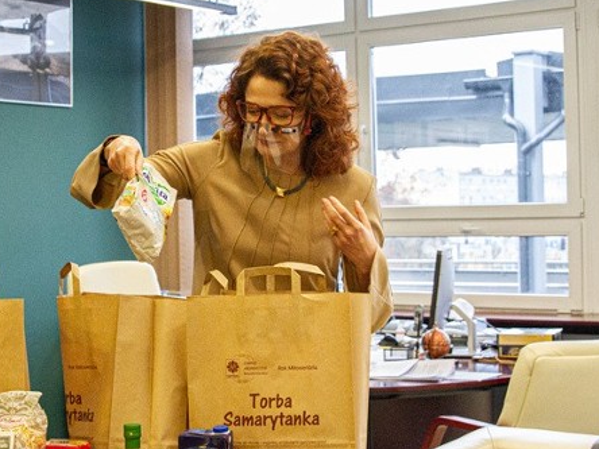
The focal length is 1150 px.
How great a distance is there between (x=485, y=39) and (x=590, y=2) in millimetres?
615

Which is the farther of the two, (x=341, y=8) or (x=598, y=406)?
(x=341, y=8)

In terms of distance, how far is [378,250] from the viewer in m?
2.07

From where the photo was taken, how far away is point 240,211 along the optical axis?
2.23 meters

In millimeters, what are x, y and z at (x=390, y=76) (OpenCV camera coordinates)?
(529, -868, 6802)

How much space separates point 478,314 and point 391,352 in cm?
173

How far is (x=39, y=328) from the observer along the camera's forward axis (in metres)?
6.65

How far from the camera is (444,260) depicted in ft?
15.4

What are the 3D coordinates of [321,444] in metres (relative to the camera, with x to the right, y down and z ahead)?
(0.03, 0.33, 1.75)

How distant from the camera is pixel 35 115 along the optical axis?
21.7ft

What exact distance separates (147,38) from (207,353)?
5719mm

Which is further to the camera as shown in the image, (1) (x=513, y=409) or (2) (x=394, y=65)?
(2) (x=394, y=65)

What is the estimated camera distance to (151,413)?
178 centimetres

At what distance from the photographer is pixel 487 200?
6.49 m

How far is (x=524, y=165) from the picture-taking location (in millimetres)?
6382

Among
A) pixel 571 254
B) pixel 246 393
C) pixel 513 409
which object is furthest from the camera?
pixel 571 254

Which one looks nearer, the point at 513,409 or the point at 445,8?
the point at 513,409

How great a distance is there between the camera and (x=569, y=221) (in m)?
6.22

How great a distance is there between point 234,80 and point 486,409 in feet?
7.81

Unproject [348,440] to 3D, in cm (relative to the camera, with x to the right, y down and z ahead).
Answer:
(7, 32, 174)

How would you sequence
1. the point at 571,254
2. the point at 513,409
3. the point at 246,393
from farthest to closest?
the point at 571,254 > the point at 513,409 > the point at 246,393

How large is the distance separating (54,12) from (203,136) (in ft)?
4.18

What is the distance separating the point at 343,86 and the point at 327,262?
35 centimetres
